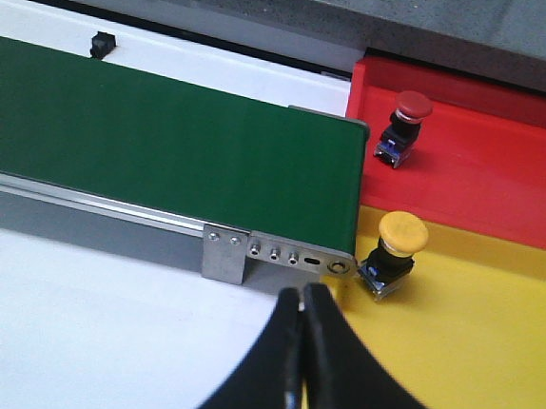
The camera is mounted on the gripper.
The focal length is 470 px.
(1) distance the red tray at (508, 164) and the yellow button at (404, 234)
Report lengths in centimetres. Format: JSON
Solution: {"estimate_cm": 26.1}
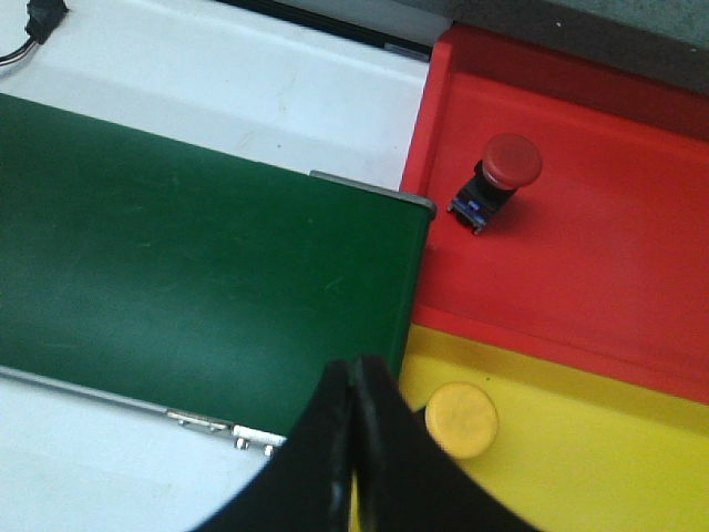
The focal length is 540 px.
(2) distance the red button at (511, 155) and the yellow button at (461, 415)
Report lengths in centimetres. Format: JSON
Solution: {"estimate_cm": 16.0}
